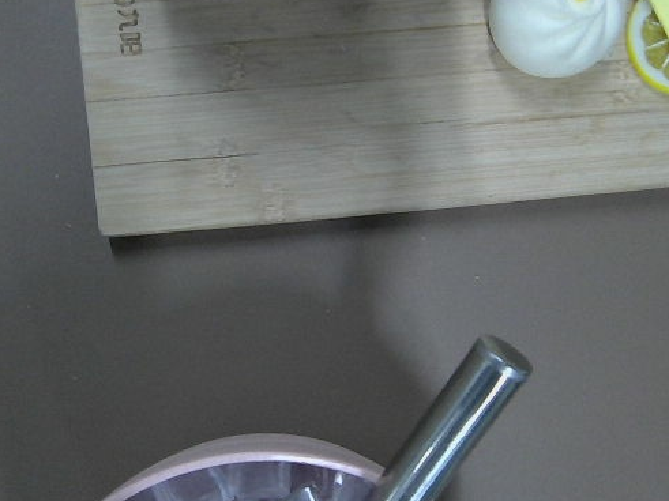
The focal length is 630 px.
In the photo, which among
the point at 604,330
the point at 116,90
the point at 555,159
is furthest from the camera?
the point at 604,330

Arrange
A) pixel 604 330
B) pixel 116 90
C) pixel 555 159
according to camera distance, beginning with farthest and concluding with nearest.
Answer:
1. pixel 604 330
2. pixel 555 159
3. pixel 116 90

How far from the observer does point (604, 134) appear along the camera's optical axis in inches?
12.30

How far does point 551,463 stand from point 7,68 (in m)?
0.342

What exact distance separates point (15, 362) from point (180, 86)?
0.531 ft

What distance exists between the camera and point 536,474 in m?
0.336

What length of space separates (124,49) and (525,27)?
0.598ft

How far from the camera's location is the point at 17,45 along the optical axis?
0.301 meters

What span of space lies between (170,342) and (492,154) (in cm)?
18.5

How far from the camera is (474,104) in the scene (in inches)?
12.05

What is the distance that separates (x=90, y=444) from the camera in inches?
12.46

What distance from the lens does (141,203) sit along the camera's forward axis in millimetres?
296

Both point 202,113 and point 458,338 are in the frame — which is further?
point 458,338

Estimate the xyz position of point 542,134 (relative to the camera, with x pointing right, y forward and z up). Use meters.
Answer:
(0.101, 0.310, 0.057)

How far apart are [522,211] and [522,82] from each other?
6.4 cm

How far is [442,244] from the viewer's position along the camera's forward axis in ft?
1.065

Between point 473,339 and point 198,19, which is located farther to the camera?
point 473,339

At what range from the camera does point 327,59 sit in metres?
0.298

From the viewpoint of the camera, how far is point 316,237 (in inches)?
12.56

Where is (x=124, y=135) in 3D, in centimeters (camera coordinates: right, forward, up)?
(-9.9, 29.3, 5.5)

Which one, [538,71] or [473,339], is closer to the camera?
[538,71]

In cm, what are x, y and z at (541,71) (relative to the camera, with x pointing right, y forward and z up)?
(9.5, 29.3, 8.2)

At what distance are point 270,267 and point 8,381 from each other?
0.144 meters
